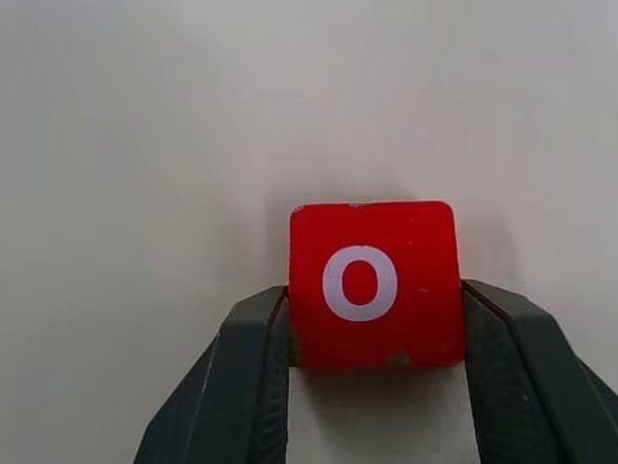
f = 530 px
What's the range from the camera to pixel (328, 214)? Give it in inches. 3.9
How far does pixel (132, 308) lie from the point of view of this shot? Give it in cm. 11.4
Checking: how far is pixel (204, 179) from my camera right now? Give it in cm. 12.4
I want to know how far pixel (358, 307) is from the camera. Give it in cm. 9.3
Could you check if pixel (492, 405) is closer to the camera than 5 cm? no
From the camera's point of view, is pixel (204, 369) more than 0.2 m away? no
